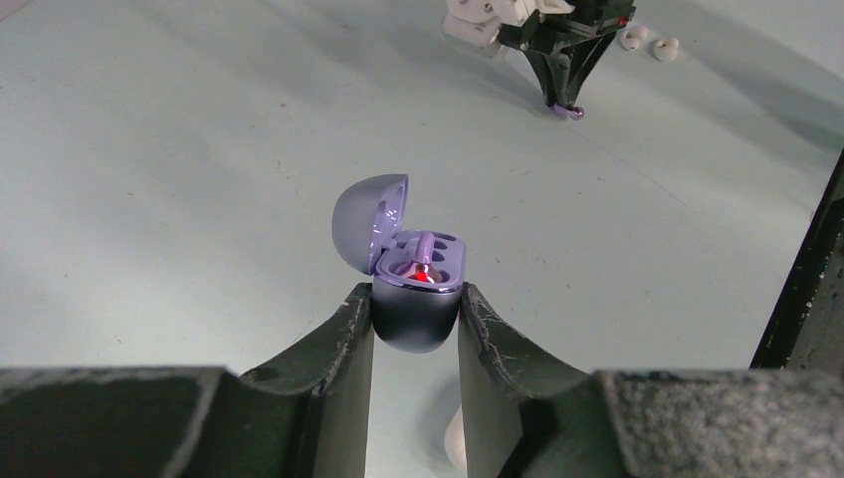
**Sanity check: how long is the lid at (367,216) really? Use inches. Tell me briefly.**
The length of the lid at (367,216) is about 1.2 inches.

**Would you say the lid at (367,216) is wider than 0.38 inches?**
Yes

**What is the true 3D distance from the lid at (367,216) to the purple charging case at (414,306)? Use inches. Tell me briefly.**
Between the lid at (367,216) and the purple charging case at (414,306), the distance is 1.1 inches.

